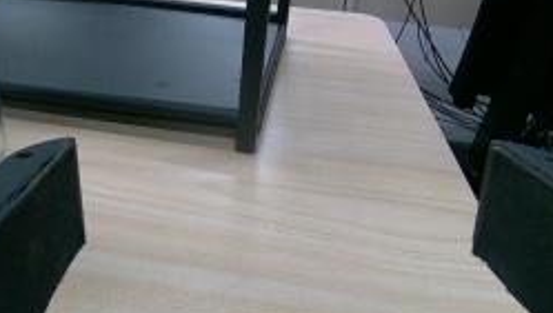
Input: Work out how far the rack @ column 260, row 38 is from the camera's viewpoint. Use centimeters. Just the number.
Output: 22.0
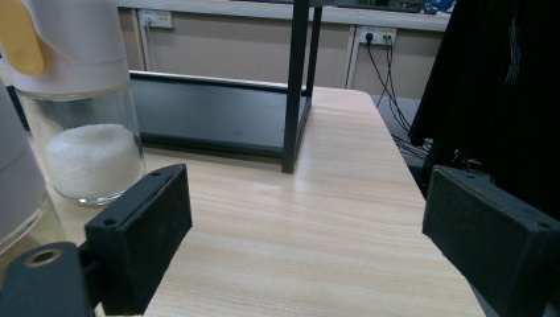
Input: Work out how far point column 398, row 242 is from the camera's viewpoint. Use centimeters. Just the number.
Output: 18.6
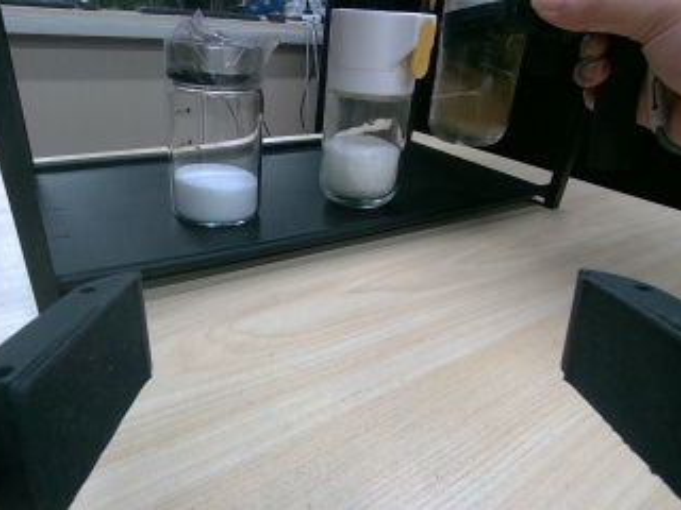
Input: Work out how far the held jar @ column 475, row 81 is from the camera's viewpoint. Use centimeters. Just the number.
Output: 32.9
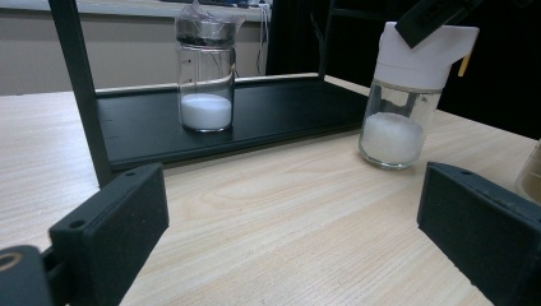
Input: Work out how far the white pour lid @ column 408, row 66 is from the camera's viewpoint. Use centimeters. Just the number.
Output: 22.4
